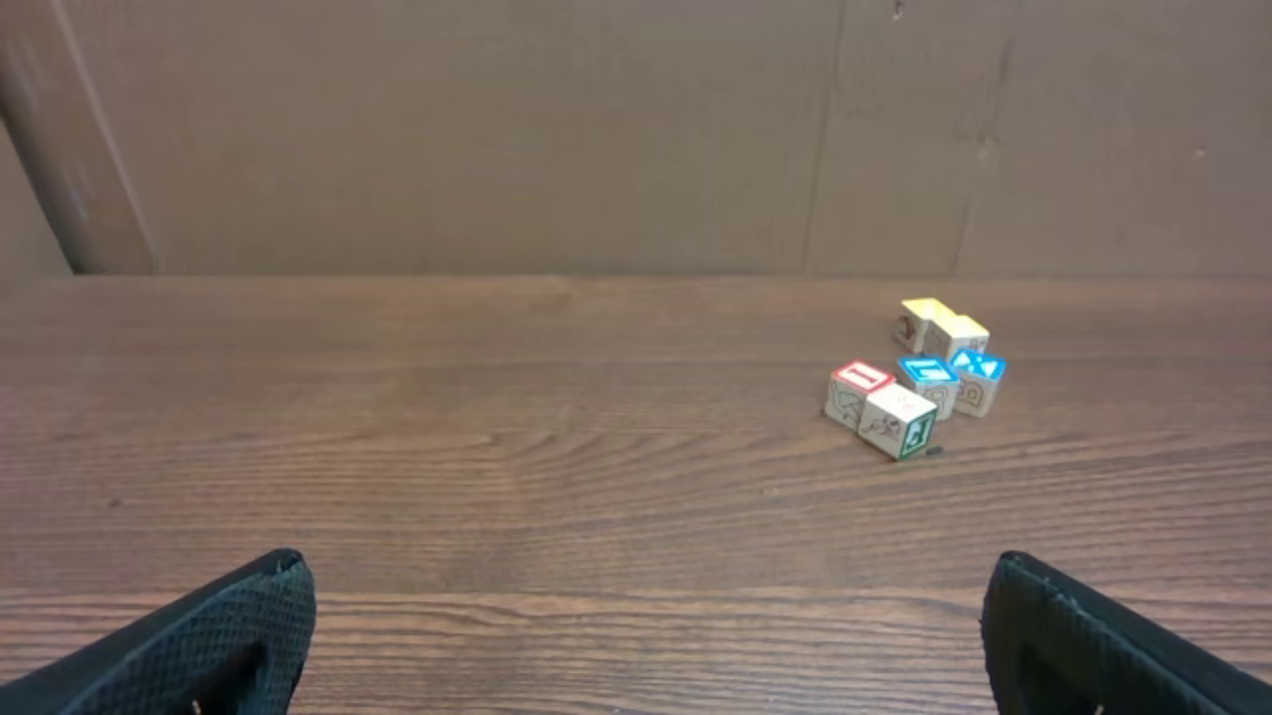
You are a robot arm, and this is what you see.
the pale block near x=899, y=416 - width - 41 mm
